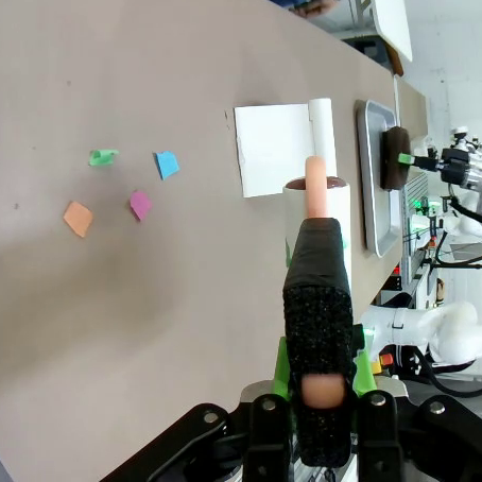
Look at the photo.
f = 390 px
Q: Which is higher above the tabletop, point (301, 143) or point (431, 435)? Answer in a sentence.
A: Point (431, 435) is higher.
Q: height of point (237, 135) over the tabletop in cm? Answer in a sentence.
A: Its height is 0.0 cm.
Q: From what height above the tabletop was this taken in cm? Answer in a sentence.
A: The camera is at 25.3 cm.
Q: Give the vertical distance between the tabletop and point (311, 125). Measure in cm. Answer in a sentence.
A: Its height is 6.9 cm.
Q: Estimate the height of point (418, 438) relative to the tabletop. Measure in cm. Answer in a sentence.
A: It's 24.1 cm up.
